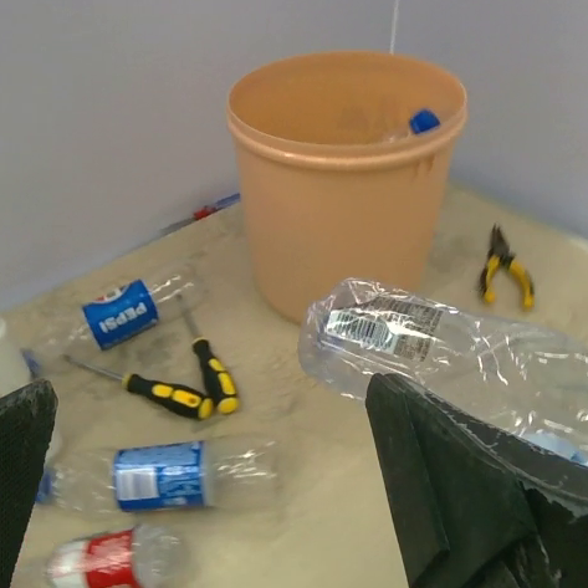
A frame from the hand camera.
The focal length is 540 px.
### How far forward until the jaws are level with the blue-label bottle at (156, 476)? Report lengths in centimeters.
10.7 centimetres or so.

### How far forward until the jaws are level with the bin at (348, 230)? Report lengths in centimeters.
30.9 centimetres or so.

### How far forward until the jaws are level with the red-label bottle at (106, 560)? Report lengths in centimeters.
3.7 centimetres or so.

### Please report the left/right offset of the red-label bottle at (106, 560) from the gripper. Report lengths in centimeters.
Roughly 9.8 centimetres to the left.

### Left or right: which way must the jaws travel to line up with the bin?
It's right for the bin.

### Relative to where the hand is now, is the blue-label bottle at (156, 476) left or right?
I'd say left.

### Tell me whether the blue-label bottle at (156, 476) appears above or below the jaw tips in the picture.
In the picture, the blue-label bottle at (156, 476) is below the jaw tips.

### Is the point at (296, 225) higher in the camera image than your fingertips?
Yes.

